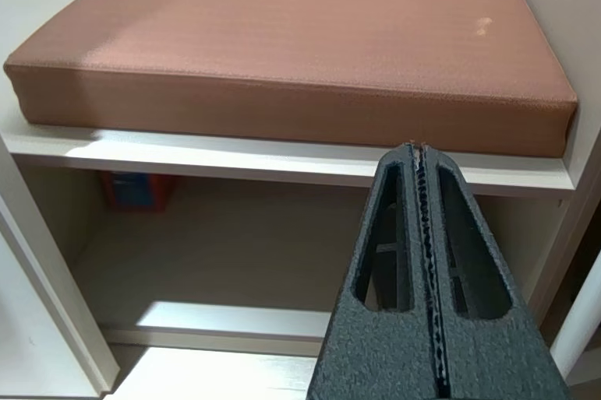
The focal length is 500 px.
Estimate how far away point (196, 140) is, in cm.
63.1
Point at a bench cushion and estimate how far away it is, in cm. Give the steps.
Position in the image: (213, 44)
Opposite edges: (36, 32), (560, 66)
Size in the image = sqrt((560 - 36)^2 + (66 - 32)^2) = 525 px
Real size: about 66.7 cm
Depth = focal length * real size / size in the image = 500 * 66.7 / 525 = 63.5 cm
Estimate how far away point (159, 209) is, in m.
1.02
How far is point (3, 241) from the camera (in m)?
0.56
